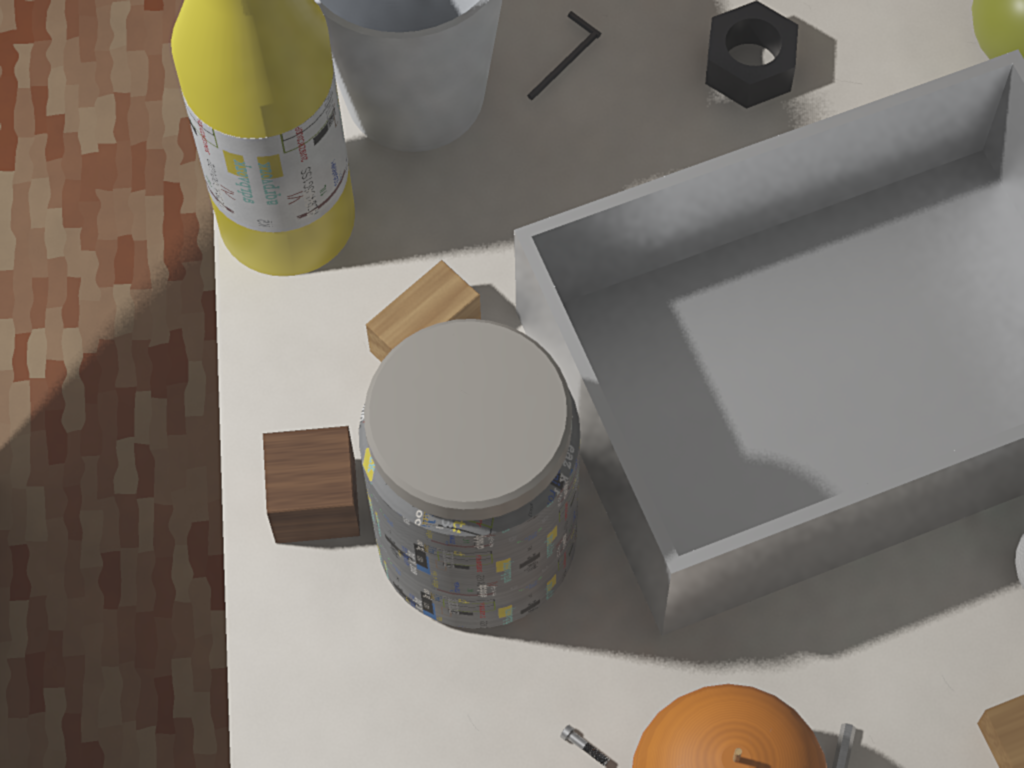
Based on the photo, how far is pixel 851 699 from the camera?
90.1cm

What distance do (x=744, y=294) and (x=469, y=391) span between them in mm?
197

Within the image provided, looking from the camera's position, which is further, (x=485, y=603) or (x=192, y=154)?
(x=192, y=154)

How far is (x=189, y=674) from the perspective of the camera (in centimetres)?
155.9

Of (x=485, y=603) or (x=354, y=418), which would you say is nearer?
(x=485, y=603)

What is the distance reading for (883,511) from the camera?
882 mm

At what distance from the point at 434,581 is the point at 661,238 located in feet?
0.61

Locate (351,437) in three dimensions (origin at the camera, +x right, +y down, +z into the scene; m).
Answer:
(-0.067, 0.022, 0.951)

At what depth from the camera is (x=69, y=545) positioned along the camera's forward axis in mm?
1599

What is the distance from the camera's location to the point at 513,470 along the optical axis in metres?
0.81

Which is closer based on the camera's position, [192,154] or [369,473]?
[369,473]

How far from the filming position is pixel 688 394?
95.4 cm

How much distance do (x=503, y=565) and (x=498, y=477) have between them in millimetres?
57

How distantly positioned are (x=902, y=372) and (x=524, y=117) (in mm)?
203

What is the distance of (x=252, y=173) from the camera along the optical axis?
903 millimetres

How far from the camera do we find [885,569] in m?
0.92

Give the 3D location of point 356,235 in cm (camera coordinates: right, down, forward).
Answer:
(-6.8, -6.5, 99.1)
